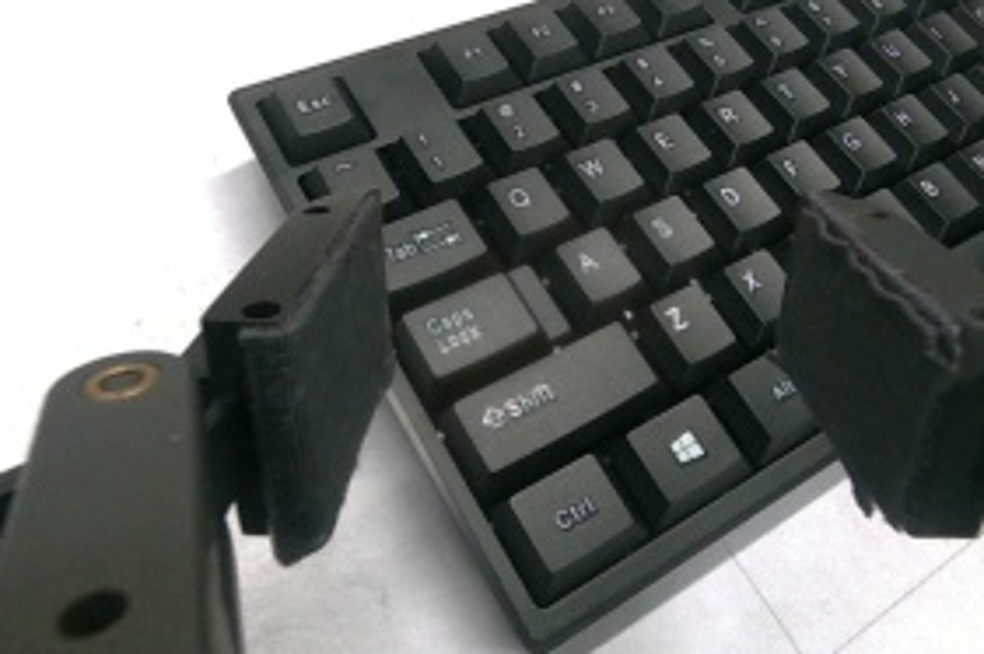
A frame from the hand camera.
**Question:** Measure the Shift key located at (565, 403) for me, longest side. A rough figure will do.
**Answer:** about 4 cm

